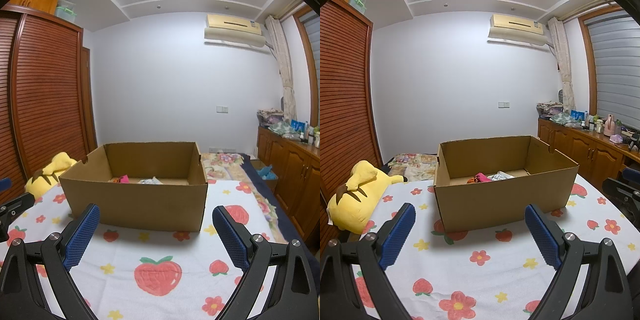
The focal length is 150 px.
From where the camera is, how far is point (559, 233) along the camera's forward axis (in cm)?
7.2

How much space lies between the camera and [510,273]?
197mm

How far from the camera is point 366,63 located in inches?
30.12

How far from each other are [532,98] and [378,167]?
219.3 centimetres

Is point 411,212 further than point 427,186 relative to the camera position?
No

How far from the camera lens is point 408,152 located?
2.104m

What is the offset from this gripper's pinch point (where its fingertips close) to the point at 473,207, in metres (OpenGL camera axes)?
(-0.003, -0.048, -0.132)

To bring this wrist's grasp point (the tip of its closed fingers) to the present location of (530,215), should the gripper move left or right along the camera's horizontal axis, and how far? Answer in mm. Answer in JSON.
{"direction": "right", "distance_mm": 45}

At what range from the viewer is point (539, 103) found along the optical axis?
208.4 centimetres

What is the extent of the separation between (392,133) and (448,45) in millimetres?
1504

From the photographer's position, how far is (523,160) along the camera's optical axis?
1.690 feet

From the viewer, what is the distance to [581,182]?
1.410 feet

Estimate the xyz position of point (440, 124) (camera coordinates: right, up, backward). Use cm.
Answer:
(-55.0, 50.2, -203.6)

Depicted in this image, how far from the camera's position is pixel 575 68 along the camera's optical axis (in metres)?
1.549

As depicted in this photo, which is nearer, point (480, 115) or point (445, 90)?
point (445, 90)

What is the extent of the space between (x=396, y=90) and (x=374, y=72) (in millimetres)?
514

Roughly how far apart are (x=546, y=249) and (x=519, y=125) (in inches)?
91.33

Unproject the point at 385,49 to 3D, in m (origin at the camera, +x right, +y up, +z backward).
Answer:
(-1.330, 1.612, -1.410)

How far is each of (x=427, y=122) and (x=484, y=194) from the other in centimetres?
197.6

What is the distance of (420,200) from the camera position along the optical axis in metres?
0.380

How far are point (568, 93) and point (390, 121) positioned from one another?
255.9 cm

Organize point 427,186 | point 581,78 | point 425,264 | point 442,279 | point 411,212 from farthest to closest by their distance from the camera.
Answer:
1. point 581,78
2. point 427,186
3. point 425,264
4. point 442,279
5. point 411,212

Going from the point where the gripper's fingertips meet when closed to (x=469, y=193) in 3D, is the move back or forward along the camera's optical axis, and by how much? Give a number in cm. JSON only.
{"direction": "forward", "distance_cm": 11.5}

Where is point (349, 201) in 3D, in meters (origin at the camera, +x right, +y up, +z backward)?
(-0.491, -0.156, -0.393)

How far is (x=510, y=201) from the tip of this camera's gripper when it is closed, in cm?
16.4

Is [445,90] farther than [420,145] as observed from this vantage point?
No

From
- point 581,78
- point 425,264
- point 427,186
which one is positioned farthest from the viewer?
point 581,78
